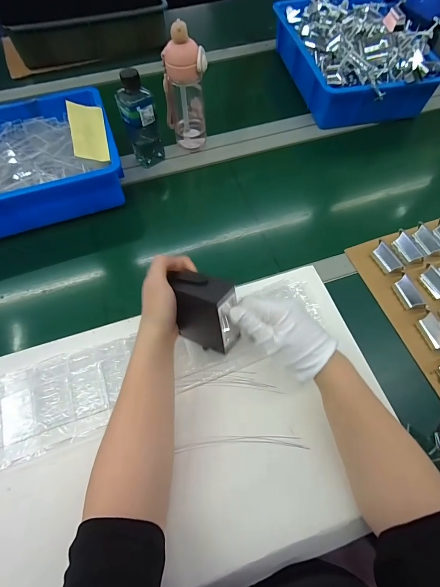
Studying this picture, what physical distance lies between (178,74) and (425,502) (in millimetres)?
745

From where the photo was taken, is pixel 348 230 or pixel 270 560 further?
pixel 348 230

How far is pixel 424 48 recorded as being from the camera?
2.215 ft

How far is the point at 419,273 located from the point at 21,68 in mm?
1149

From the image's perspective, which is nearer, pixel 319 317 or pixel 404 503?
pixel 404 503

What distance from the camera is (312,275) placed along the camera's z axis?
509 millimetres

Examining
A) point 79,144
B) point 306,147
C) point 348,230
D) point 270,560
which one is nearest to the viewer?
point 270,560

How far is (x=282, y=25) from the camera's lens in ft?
2.55

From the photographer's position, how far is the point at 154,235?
31.27 inches

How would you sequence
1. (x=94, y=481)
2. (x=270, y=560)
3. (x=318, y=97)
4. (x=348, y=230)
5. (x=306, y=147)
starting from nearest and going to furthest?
(x=94, y=481) → (x=270, y=560) → (x=318, y=97) → (x=306, y=147) → (x=348, y=230)

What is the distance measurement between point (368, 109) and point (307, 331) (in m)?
0.58

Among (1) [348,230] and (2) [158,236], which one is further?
(1) [348,230]

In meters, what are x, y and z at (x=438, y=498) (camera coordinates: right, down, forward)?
(0.238, 0.224, 0.326)

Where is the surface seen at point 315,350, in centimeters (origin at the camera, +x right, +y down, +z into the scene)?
(10.7, 6.5, 33.7)

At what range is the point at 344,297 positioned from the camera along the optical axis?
0.49 metres

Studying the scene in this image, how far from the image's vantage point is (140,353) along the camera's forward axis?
1.128 feet

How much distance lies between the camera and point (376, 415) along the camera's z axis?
0.35 m

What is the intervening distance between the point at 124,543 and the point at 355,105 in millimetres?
840

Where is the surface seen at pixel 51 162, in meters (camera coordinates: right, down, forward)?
(-0.318, -0.247, 0.565)

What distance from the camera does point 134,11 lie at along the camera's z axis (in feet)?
2.79

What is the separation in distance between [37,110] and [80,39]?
39.4cm

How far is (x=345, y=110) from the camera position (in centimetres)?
66.3

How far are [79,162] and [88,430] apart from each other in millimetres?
478
